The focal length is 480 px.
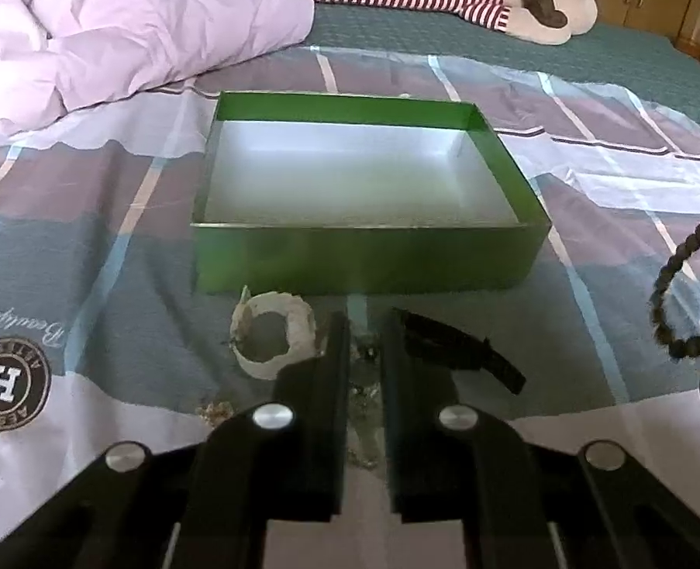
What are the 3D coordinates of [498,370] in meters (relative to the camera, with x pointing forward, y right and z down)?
(0.331, 0.106, 0.064)

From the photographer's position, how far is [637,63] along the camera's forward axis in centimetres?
93.9

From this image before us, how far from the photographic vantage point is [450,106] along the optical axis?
0.475 meters

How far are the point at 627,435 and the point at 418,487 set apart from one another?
31.8cm

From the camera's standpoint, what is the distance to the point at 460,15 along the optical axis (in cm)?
93.6

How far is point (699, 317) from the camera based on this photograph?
37.8 centimetres

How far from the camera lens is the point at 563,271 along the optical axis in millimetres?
418

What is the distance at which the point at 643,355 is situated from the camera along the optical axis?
1.168ft

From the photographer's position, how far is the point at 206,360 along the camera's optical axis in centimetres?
31.7

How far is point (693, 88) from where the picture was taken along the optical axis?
90.6 cm

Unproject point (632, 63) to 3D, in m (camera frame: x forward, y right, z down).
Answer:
(0.923, 0.696, -0.511)

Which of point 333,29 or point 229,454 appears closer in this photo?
point 229,454

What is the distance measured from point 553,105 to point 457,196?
13.73 inches

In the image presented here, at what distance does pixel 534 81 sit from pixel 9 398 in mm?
828

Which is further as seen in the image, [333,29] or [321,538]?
[333,29]

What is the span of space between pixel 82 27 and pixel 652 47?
147.4 centimetres

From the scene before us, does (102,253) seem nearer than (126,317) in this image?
No
